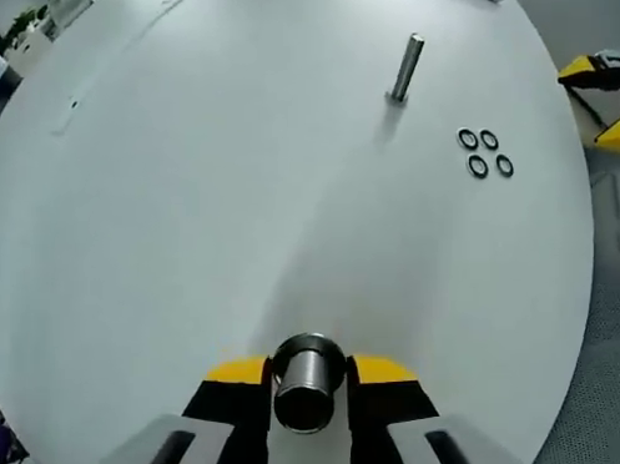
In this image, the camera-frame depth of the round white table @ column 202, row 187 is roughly 16 cm.
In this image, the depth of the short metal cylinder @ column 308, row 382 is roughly 8 cm.
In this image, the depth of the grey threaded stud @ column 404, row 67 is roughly 14 cm.
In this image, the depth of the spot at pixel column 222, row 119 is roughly 17 cm.
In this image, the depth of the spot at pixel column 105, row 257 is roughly 15 cm.
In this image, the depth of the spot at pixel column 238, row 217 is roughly 16 cm.
